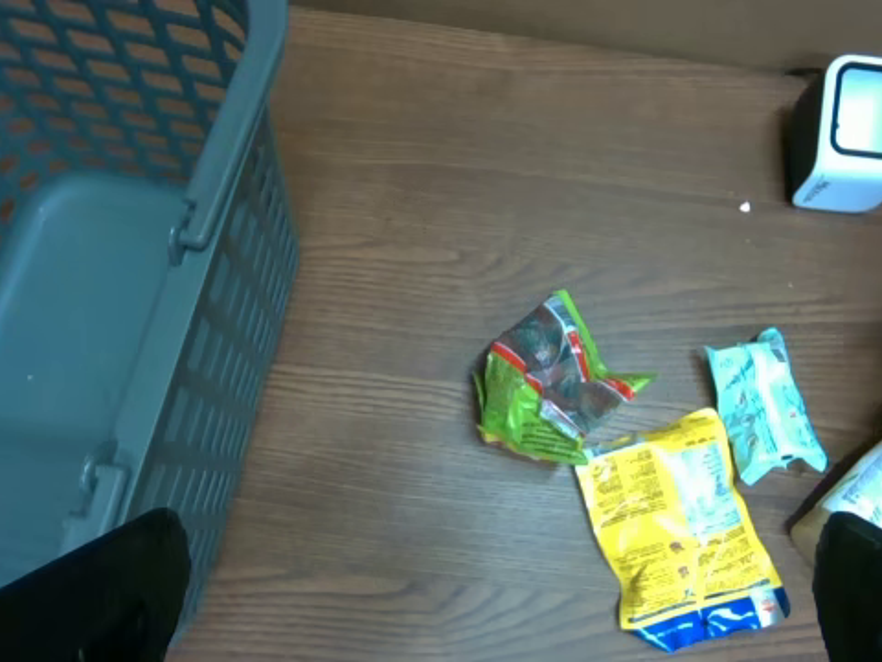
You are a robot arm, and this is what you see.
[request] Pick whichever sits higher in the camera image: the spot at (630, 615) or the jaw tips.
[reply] the jaw tips
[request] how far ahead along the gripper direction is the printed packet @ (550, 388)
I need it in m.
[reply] 0.337 m
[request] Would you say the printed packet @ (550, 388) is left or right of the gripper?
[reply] right
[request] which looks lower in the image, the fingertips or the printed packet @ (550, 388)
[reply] the fingertips
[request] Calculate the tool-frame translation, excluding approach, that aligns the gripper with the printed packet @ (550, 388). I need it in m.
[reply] right by 0.045 m and down by 0.177 m
